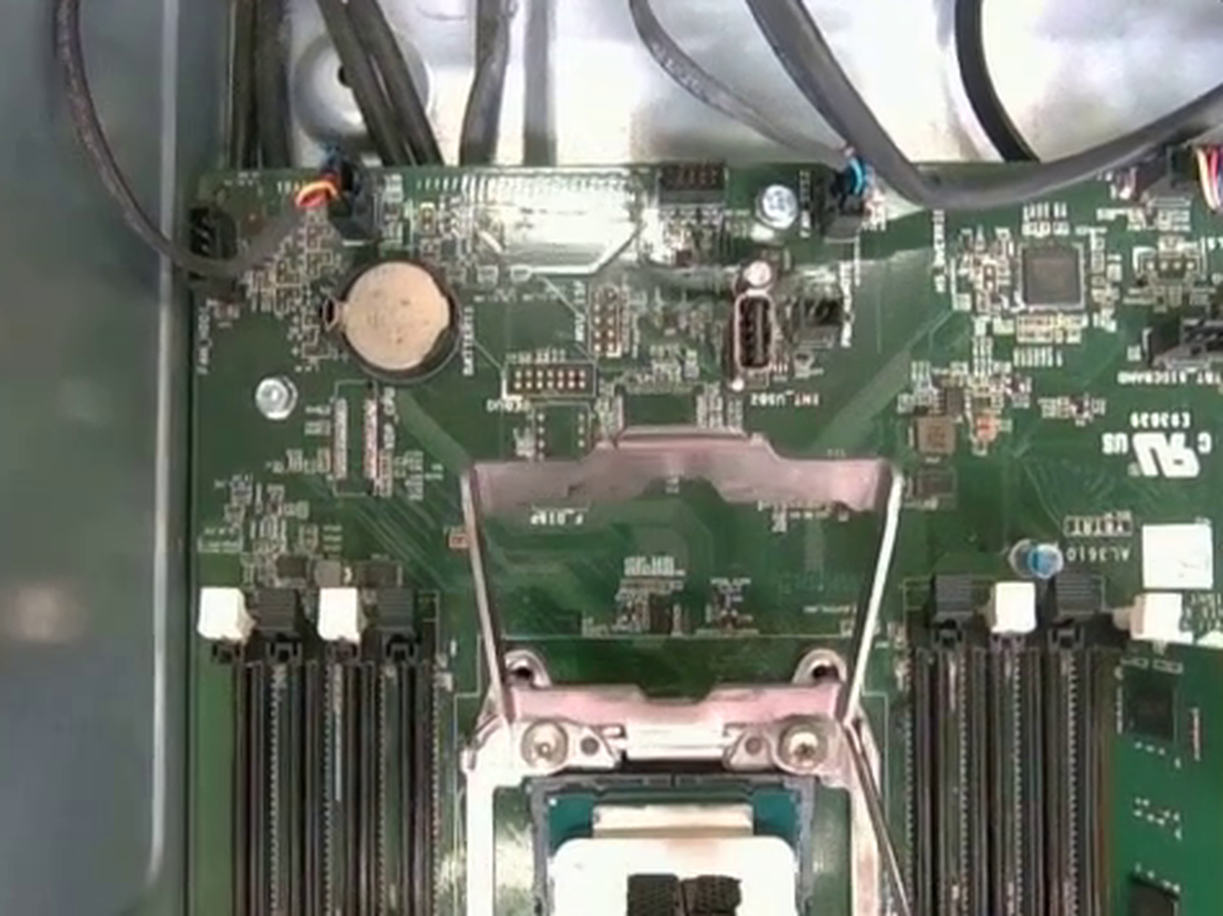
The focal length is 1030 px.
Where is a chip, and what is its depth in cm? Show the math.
Pixel: (1051, 267)
Edge pixels: (1051, 243), (1051, 308)
Apparent size = 308 - 243 = 65 px
Real size: about 1.2 cm
Depth = focal length * real size / apparent size = 1030 * 1.2 / 65 = 19.0 cm
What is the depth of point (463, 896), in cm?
18.8
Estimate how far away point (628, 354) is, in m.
0.192
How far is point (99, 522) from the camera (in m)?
0.166
